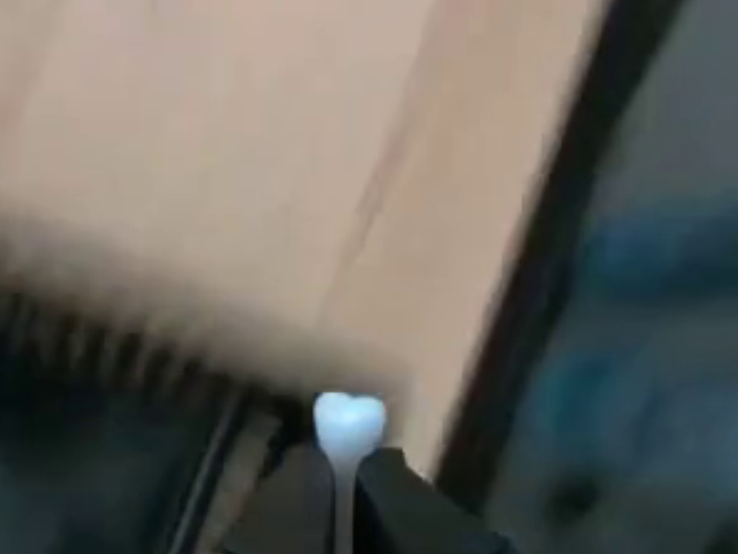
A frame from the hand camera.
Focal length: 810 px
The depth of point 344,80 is 224 mm.
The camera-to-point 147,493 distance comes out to 190 mm.
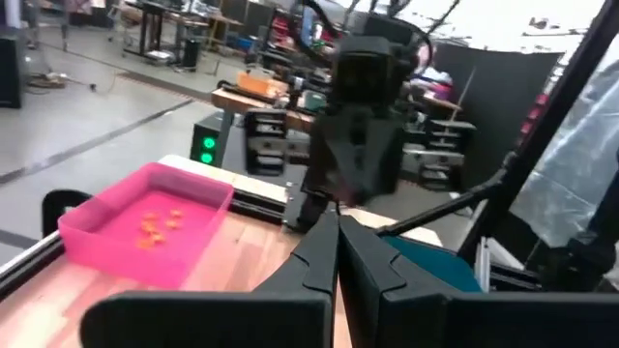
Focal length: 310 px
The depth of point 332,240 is 82 mm.
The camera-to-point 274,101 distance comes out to 1788 mm.
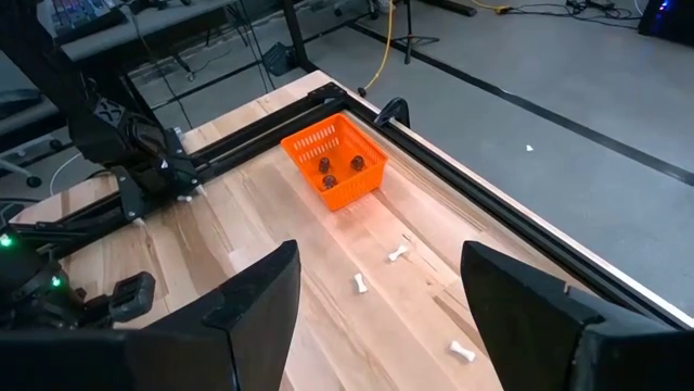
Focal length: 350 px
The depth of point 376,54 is 2604 mm.
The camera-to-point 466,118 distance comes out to 1960 mm.
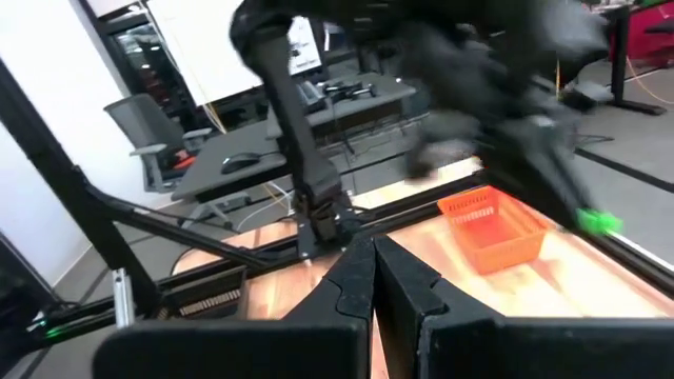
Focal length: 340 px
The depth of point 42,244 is 2425 mm.
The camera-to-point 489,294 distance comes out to 465 mm.
